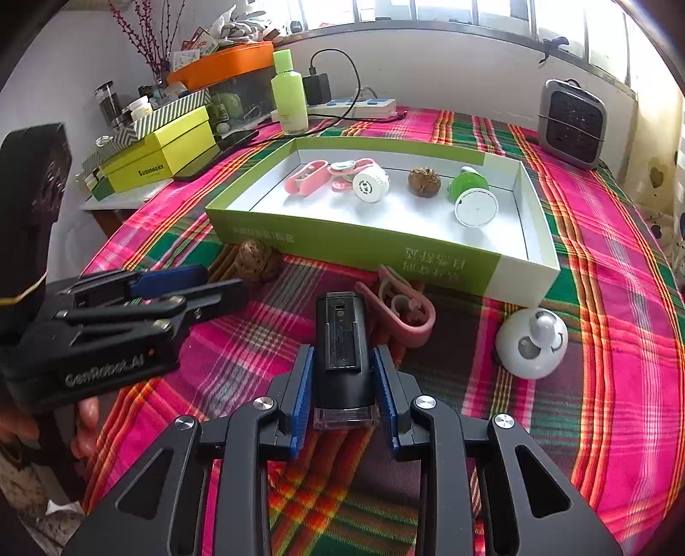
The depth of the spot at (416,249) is 13cm.
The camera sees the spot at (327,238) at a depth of 15cm.
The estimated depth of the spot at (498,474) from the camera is 5cm.
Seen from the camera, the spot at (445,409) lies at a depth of 7cm.
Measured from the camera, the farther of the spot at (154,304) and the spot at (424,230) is the spot at (424,230).
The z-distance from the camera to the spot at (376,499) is 8cm.
